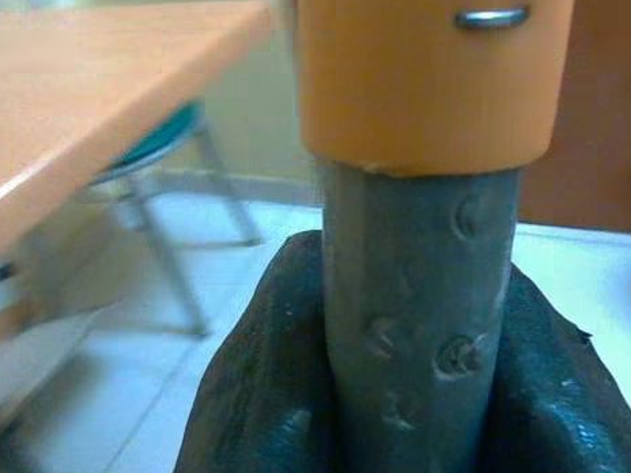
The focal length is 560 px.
Can you estimate how far the surface at (x=442, y=267) is from the surface at (x=59, y=150) in inches?
Answer: 11.4 in.
What's the length of the vector from the surface at (x=259, y=378) to the surface at (x=608, y=386) in inches?
Answer: 1.6 in.
Give me the range from the camera to the surface at (x=552, y=79). Give it in inches.
Answer: 2.3 in.
How far from the camera would you say the surface at (x=337, y=434) is in inches?
Answer: 2.6 in.
Figure out the depth difference between the surface at (x=59, y=150) and the closer surface at (x=442, y=267)
Give it in inches.
Answer: 9.5 in.
What is the depth value of the surface at (x=259, y=378) in inches?
Answer: 2.4 in.
Is the surface at (x=608, y=386) less than 3.9 in from the camera? Yes or no?
Answer: Yes.
